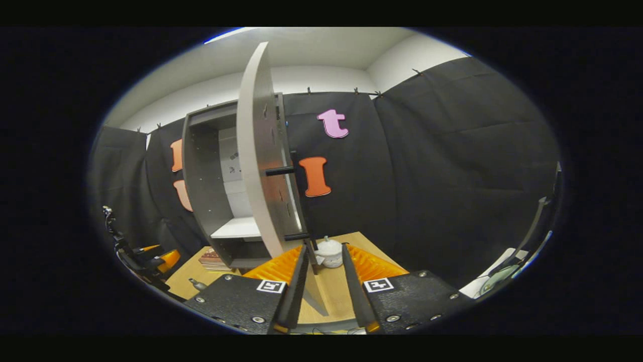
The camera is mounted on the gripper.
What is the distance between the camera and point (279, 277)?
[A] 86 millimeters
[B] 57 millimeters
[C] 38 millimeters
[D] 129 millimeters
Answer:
[A]
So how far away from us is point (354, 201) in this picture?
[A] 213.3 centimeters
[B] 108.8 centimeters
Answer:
[B]
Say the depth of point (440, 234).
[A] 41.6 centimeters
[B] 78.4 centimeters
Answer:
[B]
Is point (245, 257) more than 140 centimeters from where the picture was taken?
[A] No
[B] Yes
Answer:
[A]
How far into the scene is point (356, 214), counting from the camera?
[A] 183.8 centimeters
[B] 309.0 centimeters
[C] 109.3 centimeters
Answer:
[C]
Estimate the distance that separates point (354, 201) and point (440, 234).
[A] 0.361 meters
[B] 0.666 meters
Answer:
[B]
